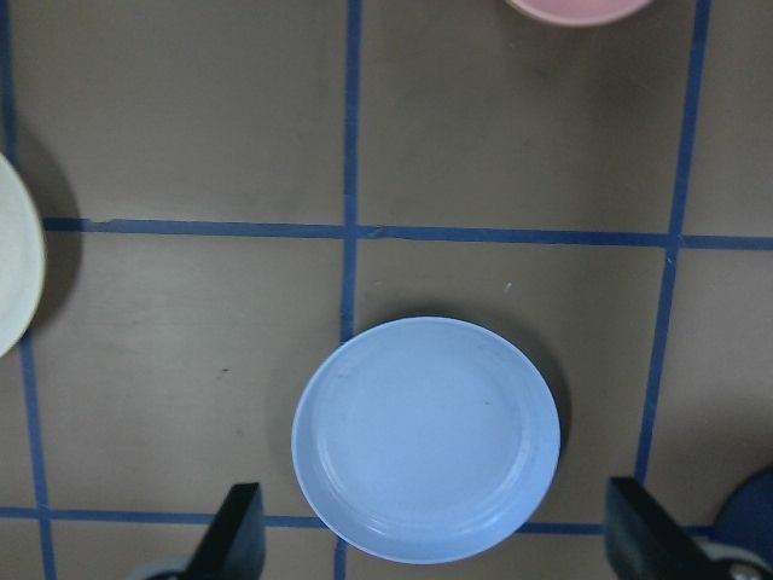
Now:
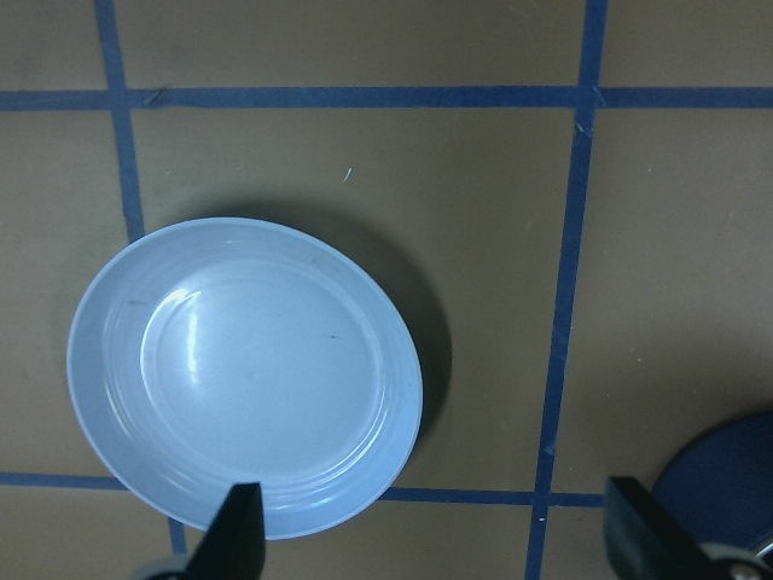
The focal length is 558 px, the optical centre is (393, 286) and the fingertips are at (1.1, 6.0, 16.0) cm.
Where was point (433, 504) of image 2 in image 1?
[550, 536]
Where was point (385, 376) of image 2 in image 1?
[525, 433]
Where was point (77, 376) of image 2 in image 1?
[298, 432]
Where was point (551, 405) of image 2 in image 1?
[642, 455]
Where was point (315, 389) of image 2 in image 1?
[469, 443]
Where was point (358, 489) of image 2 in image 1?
[497, 524]
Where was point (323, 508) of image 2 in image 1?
[470, 539]
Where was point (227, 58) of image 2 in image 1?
[432, 208]
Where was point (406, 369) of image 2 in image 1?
[543, 427]
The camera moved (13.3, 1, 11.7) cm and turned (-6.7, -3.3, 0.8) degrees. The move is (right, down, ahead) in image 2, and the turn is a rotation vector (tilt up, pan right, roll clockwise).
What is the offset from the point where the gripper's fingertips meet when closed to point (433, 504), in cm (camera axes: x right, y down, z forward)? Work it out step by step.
Match in image 1: (550, 536)
Lens distortion: small
With the camera's turn undone = (550, 536) rotated by (6.7, 3.3, -0.8) degrees = (581, 463)
Parallax in x = 581 − 433 = 148 px
Pixels from centre = 581 − 393 = 188 px
Depth = (focal length × move right − pixels from centre × move ahead) / parallax = (558 × 13.3 − 188 × 11.7) / 148 = (7421.4 − 2199.6) / 148 = 5221.8 / 148 = 35.3 cm
Right of the camera = (x − centre x) × depth / focal length = (433 − 393) × 35.3 / 558 = 2.5 cm
Down from the camera = (y − centre y) × depth / focal length = (504 − 286) × 35.3 / 558 = 13.8 cm
Offset = (right, down, depth) − fingertips = (2.5, 13.8, 35.3) − (1.1, 6.0, 16.0) = (1.4, 7.8, 19.3) cm
Would closing now pinch that exact spot? no
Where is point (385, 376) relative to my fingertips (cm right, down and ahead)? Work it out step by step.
Match in image 1: (525, 433)
Lens distortion: small
With the camera's turn undone = (525, 433) rotated by (6.7, 3.3, -0.8) degrees = (558, 365)
Parallax in x = 558 − 385 = 173 px
Pixels from centre = 558 − 393 = 165 px
Depth = (focal length × move right − pixels from centre × move ahead) / parallax = (558 × 13.3 − 165 × 11.7) / 173 = (7421.4 − 1930.5) / 173 = 5490.9 / 173 = 31.7 cm
Right of the camera = (x − centre x) × depth / focal length = (385 − 393) × 31.7 / 558 = -0.5 cm
Down from the camera = (y − centre y) × depth / focal length = (376 − 286) × 31.7 / 558 = 5.1 cm
Offset = (right, down, depth) − fingertips = (-0.5, 5.1, 31.7) − (1.1, 6.0, 16.0) = (-1.6, -0.9, 15.7) cm
Would closing now pinch that exact spot? no
